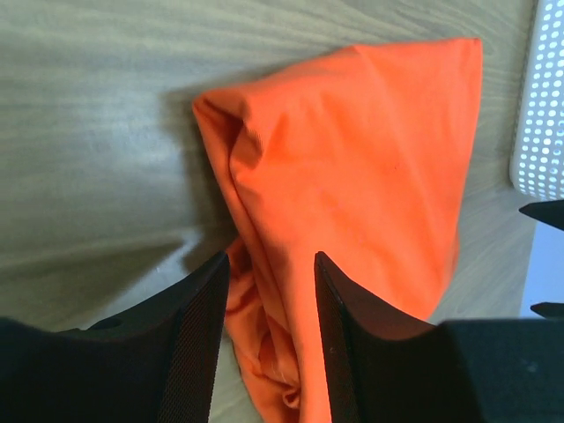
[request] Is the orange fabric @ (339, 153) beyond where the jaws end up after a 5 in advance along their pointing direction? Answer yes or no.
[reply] No.
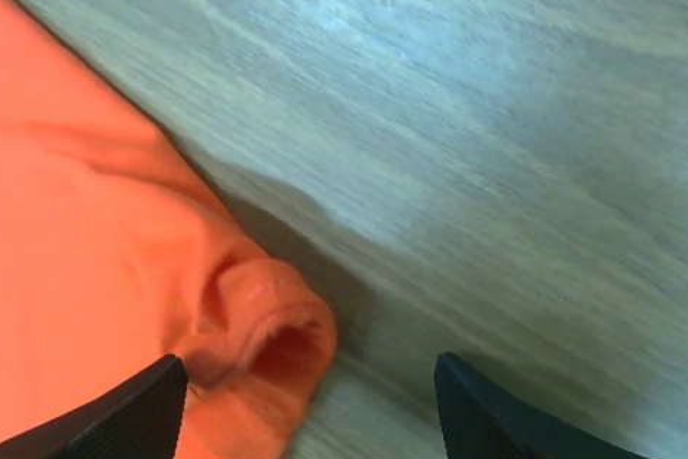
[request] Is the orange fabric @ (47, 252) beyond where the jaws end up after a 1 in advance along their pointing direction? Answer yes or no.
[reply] Yes.
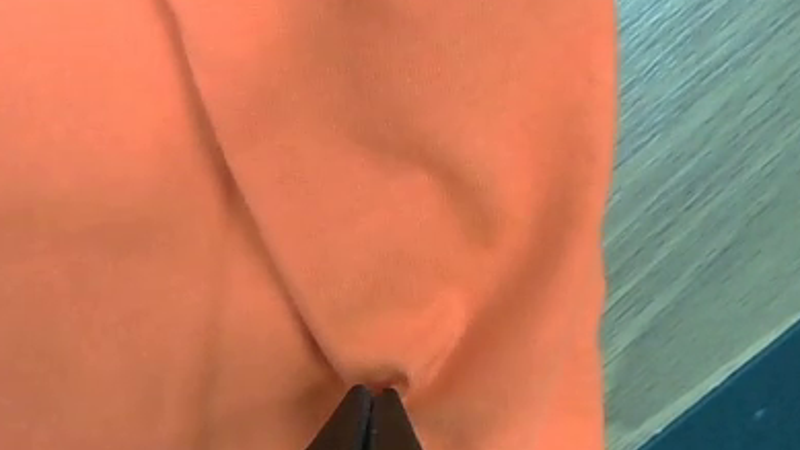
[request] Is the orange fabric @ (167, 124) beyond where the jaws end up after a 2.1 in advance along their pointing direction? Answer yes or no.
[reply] No.
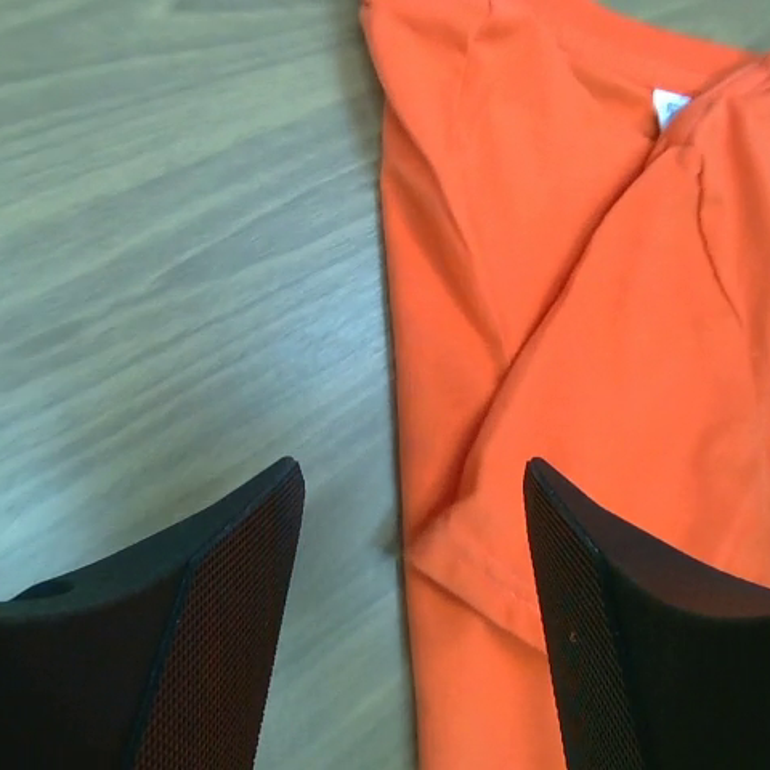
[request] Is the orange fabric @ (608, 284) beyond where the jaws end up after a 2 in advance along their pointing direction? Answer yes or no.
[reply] Yes.
